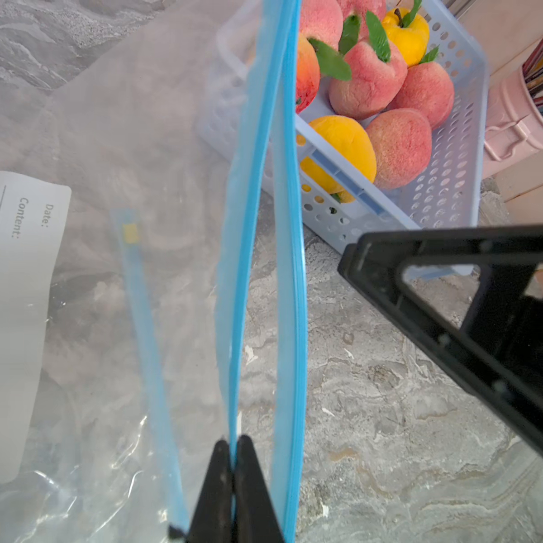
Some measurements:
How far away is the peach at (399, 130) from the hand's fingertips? 12.0 inches
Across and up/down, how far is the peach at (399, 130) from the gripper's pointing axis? right: 6.1 inches, up: 2.9 inches
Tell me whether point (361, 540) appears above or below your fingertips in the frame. below
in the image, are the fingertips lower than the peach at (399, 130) yes
